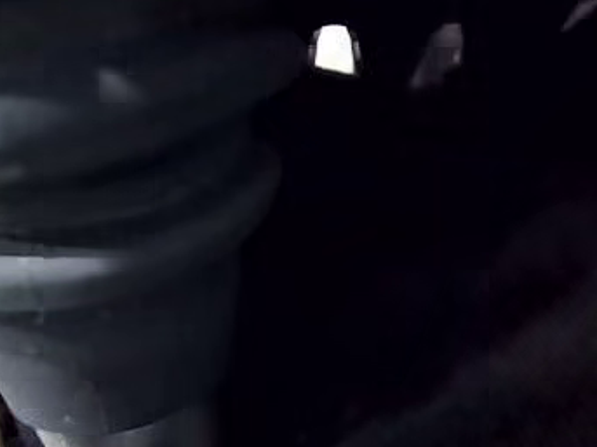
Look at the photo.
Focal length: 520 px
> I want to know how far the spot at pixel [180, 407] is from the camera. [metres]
About 0.07 m.
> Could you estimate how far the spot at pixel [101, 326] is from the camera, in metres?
About 0.06 m.
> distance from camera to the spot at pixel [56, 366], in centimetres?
About 6 cm.
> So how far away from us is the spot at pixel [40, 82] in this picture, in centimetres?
About 4 cm.
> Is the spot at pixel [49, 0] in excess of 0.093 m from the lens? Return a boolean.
False
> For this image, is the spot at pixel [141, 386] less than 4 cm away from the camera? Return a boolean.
False
